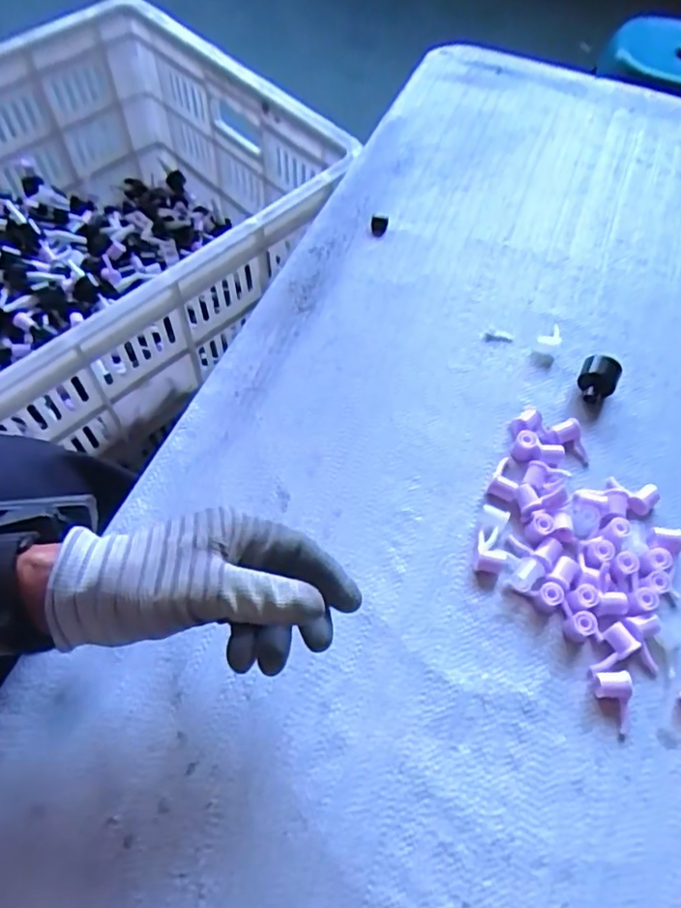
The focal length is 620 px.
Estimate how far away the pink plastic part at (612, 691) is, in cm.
39.5
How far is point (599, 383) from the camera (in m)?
0.50
